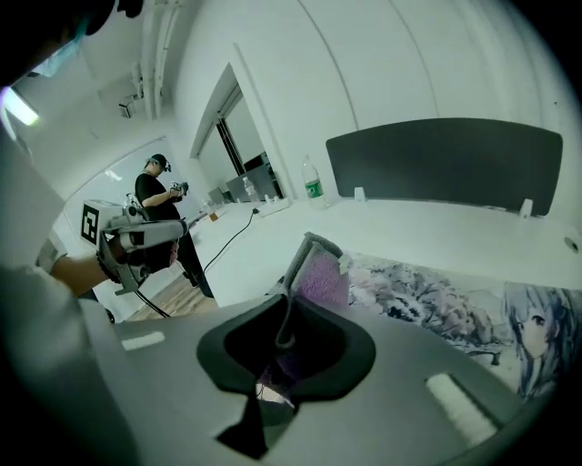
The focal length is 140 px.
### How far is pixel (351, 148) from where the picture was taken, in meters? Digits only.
0.410

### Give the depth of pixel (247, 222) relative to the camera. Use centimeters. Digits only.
75.9

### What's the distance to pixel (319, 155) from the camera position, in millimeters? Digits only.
623

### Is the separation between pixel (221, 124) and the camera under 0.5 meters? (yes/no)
No

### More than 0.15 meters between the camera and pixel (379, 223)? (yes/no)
Yes

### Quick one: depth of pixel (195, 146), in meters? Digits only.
1.718

